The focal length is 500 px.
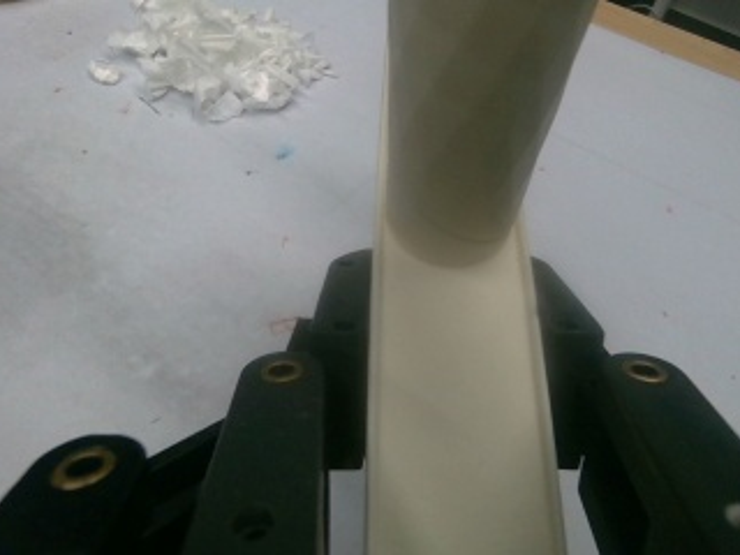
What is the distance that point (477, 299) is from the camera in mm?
84

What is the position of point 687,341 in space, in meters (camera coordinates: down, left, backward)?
(0.028, -0.139, -0.212)

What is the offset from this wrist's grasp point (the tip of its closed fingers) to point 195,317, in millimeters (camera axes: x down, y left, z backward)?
(8, 85, -95)

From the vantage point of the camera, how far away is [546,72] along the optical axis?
0.066 m

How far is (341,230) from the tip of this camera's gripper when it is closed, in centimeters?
13.4

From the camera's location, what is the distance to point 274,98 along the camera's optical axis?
0.286 meters

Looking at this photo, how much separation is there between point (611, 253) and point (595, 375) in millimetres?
190

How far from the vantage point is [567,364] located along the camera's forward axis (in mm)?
79

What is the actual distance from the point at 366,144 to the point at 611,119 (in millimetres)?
158

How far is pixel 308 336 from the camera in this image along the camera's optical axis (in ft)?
0.268

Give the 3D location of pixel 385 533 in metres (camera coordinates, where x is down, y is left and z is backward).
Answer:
(0.033, -0.002, -0.065)

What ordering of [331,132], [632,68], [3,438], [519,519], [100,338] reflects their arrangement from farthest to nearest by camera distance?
[632,68] → [331,132] → [100,338] → [3,438] → [519,519]

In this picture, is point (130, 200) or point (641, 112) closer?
point (130, 200)

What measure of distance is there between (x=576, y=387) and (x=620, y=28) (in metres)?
0.444

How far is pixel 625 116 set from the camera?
1.012ft

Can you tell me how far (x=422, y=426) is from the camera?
7.3cm

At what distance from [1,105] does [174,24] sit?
0.338 feet

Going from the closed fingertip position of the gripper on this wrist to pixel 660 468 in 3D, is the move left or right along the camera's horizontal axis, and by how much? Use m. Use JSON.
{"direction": "right", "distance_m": 0.018}

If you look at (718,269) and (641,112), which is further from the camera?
(641,112)

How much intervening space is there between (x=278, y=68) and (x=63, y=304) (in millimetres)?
170

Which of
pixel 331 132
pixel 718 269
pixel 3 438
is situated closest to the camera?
pixel 3 438

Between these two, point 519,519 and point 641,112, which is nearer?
point 519,519

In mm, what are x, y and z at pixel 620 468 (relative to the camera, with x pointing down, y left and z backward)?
(25, -33, -64)

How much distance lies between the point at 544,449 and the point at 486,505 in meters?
0.011

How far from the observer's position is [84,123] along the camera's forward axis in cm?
27.4

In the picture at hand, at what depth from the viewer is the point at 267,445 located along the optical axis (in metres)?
0.059

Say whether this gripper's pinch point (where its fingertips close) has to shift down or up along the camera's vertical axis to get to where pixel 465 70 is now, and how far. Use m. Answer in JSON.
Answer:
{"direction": "up", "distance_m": 0.036}
